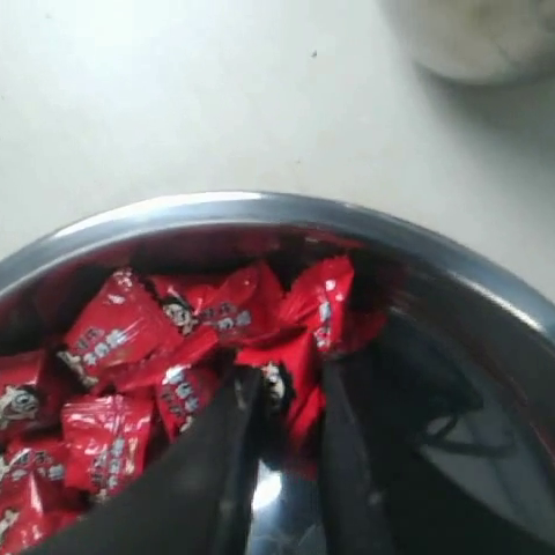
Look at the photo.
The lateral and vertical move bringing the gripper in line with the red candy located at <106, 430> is 2.1 inches left and 1.3 inches down.
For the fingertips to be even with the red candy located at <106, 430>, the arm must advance 1.4 inches.
